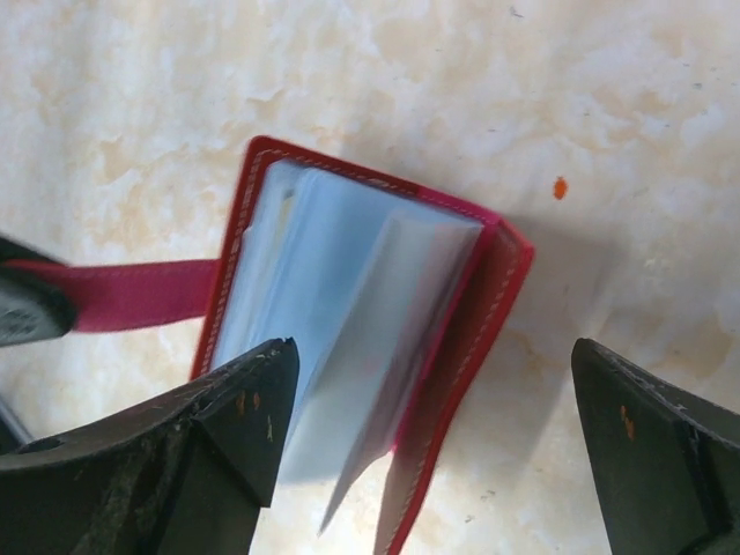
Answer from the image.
the card holder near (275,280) left/right of gripper ... Left
the strap lateral offset from jaws ... Left: 3.3 inches
TCP to the strap along tool axis ... 0.3 inches
